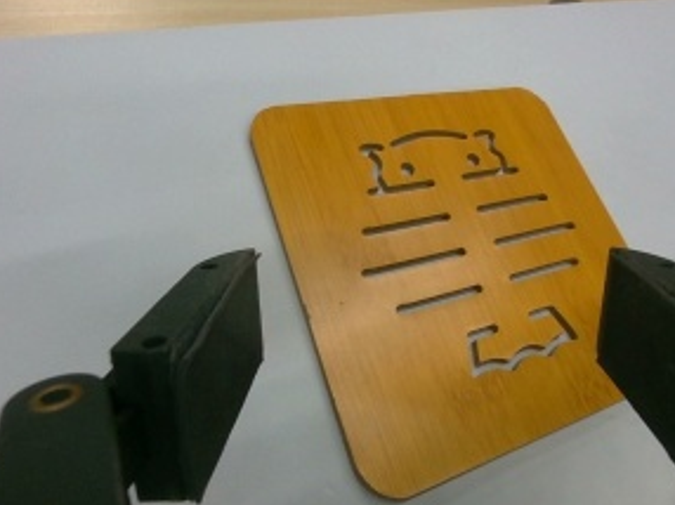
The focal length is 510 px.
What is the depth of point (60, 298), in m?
0.14
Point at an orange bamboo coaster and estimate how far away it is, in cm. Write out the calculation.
Position in the image: (447, 289)
Edges: (406, 97), (517, 447)
Span in pixels = √((517 - 406)² + (447 - 97)²) = 367 px
Real span ≈ 14.2 cm
Depth = focal length · real span / span in pixels = 510 · 14.2 / 367 = 19.7 cm
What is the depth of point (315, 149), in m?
0.19
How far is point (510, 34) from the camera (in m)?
0.27
